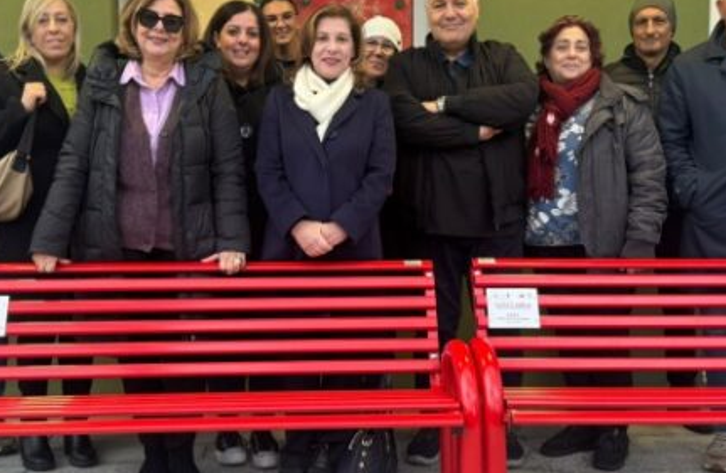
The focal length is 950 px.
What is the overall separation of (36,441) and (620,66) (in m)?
3.10

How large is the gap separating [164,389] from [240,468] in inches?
24.6

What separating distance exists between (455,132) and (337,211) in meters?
0.60

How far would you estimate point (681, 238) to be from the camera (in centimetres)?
420

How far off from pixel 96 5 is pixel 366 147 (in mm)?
2041

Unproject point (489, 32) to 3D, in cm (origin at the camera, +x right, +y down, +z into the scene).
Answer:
(67, -108, 506)

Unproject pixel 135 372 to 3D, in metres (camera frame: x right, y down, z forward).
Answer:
(-0.81, 0.48, 3.37)

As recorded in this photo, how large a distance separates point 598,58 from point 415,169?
92 centimetres

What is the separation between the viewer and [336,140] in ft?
11.8

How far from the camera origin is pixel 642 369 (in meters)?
3.43

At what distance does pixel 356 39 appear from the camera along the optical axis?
3.71 m

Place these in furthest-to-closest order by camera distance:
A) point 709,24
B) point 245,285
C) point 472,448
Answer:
point 709,24, point 245,285, point 472,448

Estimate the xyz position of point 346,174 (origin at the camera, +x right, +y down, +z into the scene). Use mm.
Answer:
(-64, -236, 3622)

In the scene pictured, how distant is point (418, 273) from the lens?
3.66m

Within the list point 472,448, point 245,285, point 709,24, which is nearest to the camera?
point 472,448

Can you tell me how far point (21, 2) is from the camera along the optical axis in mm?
4891

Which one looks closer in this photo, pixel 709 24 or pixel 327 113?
pixel 327 113

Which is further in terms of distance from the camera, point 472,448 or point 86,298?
point 86,298

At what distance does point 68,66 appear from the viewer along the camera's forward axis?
402cm

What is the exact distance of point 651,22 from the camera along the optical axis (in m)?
4.31

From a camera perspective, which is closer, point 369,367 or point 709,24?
point 369,367

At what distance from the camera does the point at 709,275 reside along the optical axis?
3.71m

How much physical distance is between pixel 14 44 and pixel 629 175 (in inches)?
125
